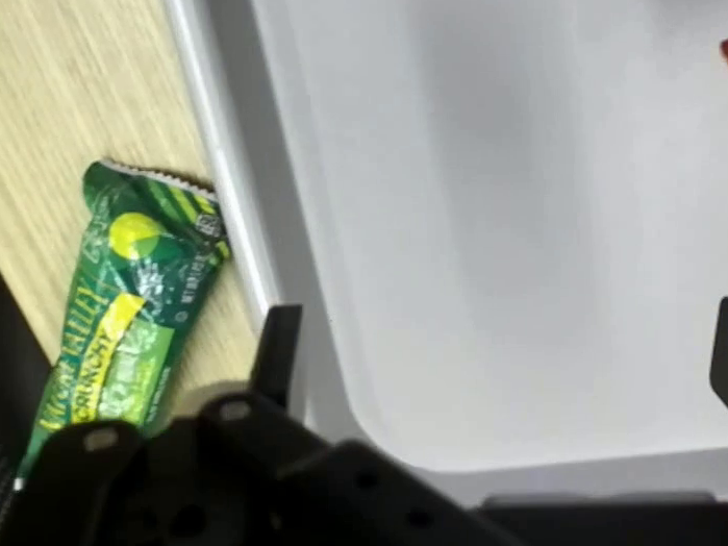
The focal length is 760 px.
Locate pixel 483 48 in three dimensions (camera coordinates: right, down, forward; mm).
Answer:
(34, -63, 212)

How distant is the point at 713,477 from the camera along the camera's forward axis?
0.254 m

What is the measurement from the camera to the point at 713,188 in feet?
0.728

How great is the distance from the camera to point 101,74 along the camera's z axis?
0.748 ft

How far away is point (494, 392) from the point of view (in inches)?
10.21

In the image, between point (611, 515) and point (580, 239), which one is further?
point (580, 239)

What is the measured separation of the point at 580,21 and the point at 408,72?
49 mm

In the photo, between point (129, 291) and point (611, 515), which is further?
point (129, 291)

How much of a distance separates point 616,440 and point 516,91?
126mm

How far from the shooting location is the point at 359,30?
213 millimetres

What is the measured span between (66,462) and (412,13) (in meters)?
0.155

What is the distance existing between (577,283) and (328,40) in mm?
107

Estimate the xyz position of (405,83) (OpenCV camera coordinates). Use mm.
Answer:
(12, -55, 218)

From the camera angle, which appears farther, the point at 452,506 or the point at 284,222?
the point at 284,222

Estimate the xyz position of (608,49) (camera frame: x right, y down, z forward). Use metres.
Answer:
(0.068, -0.062, 0.208)

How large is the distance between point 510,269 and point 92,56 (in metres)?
0.143

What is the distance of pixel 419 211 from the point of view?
0.234 metres

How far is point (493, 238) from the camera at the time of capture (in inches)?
9.27

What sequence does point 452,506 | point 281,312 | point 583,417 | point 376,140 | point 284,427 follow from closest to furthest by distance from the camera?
1. point 452,506
2. point 284,427
3. point 281,312
4. point 376,140
5. point 583,417

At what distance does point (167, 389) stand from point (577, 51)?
0.164 meters

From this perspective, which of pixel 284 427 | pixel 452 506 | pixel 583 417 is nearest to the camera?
pixel 452 506

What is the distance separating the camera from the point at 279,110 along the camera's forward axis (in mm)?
224

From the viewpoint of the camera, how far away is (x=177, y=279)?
0.753 ft
